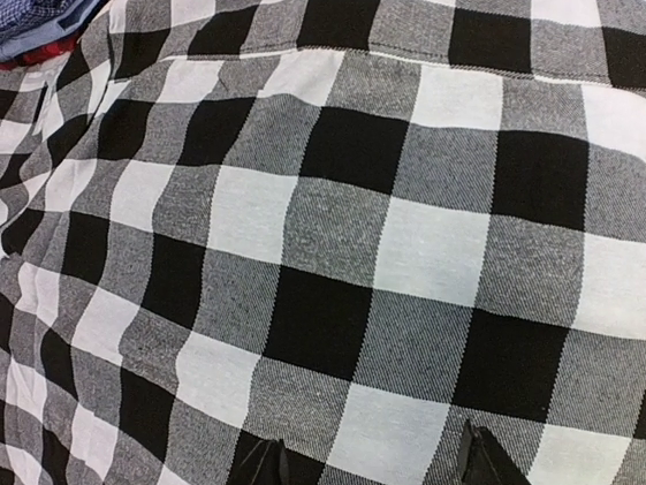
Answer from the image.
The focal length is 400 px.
Question: What's the left-right, up-down, front-back correction to get the jaws on the black-and-white checked shirt at [343, 220] in metres? Use a full sentence.
Answer: Relative to the jaws and in their own frame, the black-and-white checked shirt at [343, 220] is 0.007 meters to the left, 0.031 meters up and 0.088 meters forward.

